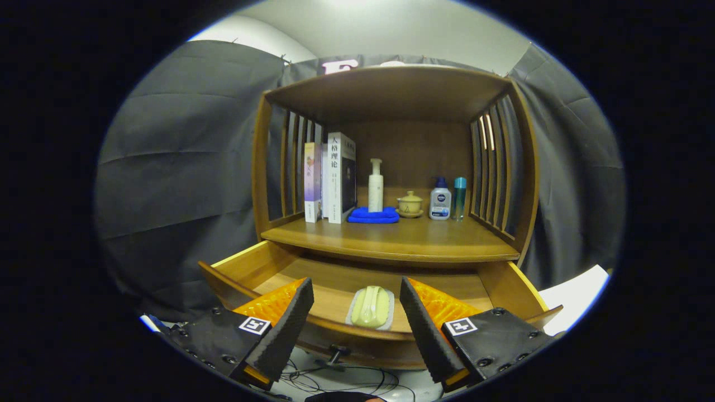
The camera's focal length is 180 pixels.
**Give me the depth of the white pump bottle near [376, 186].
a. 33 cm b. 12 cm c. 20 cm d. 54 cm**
d.

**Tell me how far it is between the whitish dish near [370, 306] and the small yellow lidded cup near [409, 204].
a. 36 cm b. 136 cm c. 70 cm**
a.

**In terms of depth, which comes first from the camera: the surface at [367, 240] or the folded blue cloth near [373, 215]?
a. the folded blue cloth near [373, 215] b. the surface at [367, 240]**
b.

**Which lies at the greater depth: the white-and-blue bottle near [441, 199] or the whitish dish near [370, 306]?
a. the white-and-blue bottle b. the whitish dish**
a.

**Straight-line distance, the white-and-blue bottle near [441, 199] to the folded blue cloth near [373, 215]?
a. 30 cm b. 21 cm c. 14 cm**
b.

